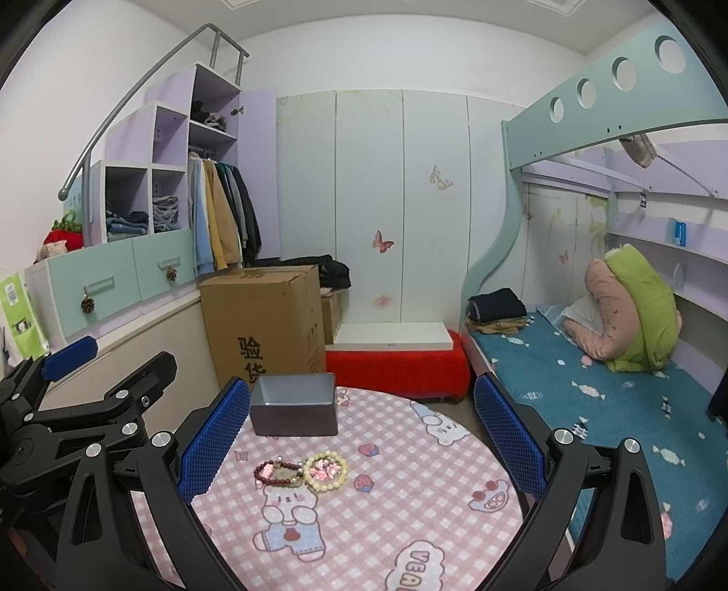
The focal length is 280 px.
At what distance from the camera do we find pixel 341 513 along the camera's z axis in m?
0.280

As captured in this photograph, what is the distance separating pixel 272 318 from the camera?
3.379ft

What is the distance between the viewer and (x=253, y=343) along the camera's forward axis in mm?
1078

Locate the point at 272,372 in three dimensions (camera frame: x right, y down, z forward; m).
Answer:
(-0.361, 0.291, 1.114)

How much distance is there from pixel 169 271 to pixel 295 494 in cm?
103.5

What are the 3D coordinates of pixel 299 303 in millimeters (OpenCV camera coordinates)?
(-222, 4, 1036)

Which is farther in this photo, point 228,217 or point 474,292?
point 474,292

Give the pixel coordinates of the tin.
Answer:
(295,405)

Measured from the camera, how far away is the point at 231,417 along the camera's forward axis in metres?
0.091

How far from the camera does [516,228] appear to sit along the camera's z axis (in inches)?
58.89

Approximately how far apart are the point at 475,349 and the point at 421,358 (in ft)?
0.979

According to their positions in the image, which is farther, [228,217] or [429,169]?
[429,169]

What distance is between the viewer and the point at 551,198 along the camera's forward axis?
1.417m

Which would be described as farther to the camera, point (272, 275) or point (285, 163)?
point (285, 163)

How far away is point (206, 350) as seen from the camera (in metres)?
1.116

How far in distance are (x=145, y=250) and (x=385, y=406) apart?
1.009m

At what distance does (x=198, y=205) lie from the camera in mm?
1087

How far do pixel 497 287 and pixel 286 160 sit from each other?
153.9cm
